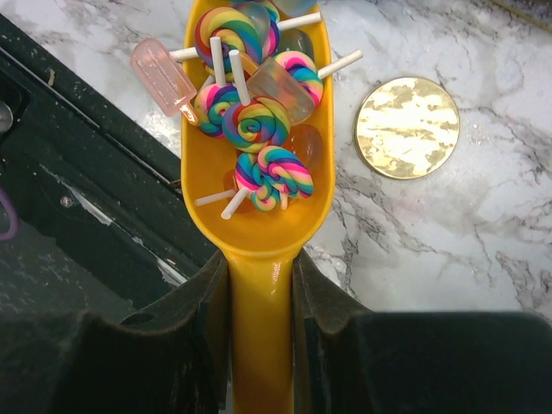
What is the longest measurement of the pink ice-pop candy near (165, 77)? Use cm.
Roughly 3.6cm.

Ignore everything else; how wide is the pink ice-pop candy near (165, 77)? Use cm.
1.4cm, roughly.

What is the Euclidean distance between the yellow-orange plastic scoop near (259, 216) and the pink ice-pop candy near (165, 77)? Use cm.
roughly 6.3cm

